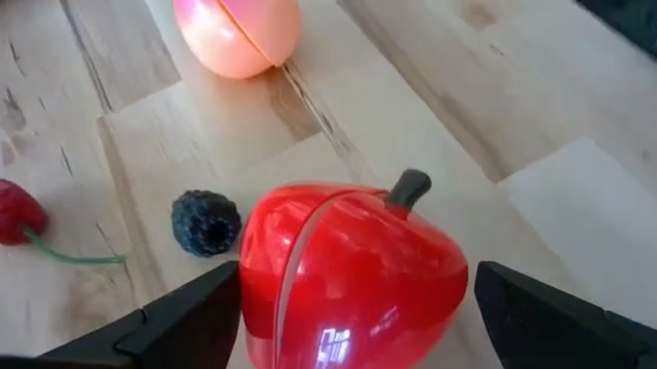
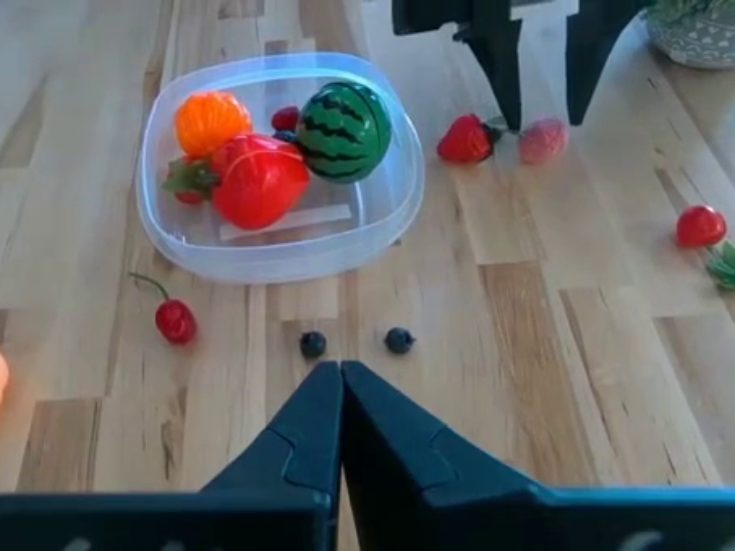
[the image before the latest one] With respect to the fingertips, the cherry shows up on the left side of the frame.
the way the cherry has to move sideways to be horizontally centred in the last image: right.
